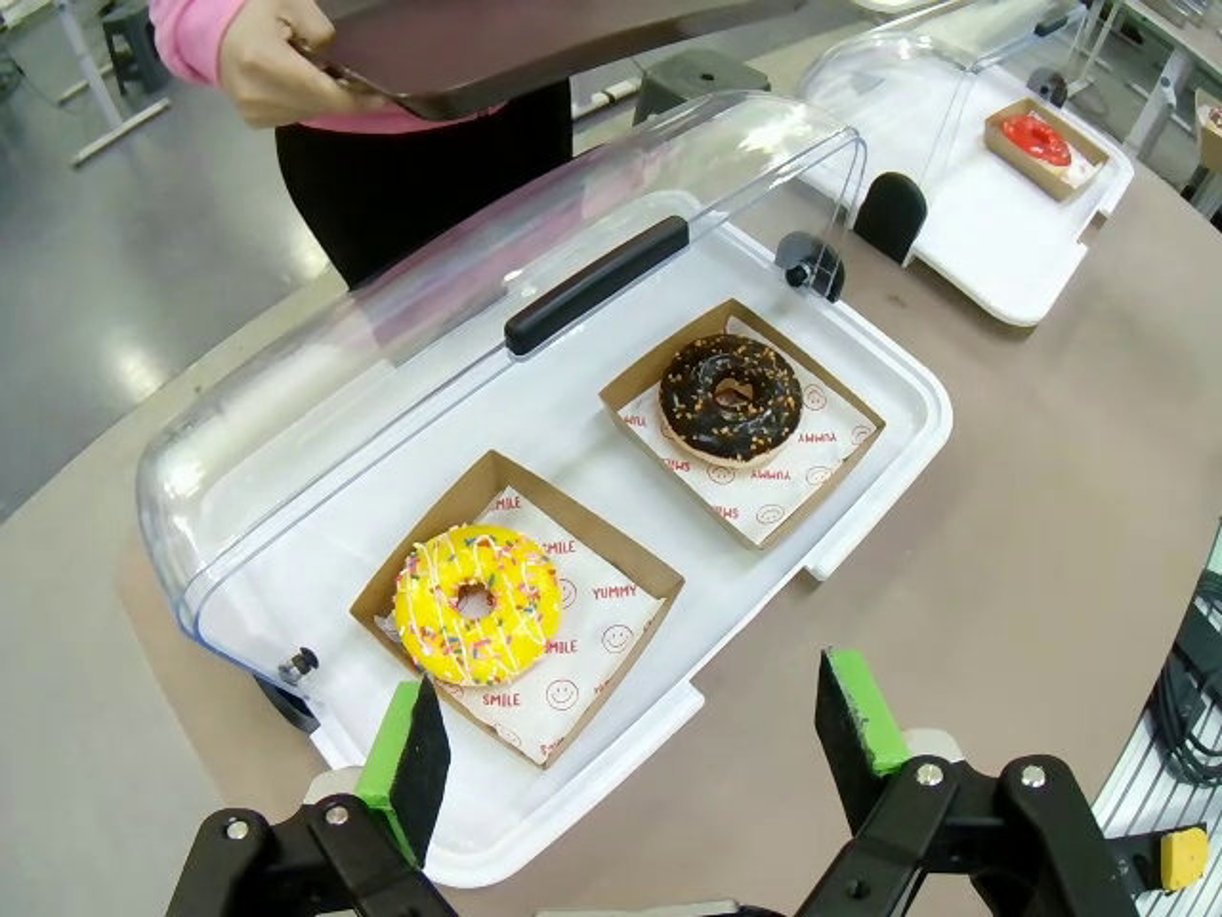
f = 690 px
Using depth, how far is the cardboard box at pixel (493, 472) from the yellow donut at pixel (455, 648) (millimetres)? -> The distance is about 111 mm.
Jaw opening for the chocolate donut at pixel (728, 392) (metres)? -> The chocolate donut at pixel (728, 392): about 0.091 m.
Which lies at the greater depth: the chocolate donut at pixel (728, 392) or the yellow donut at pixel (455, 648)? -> The chocolate donut sits farther back.
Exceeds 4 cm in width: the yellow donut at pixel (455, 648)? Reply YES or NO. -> YES.
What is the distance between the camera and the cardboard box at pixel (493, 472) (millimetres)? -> Maybe 413 mm.
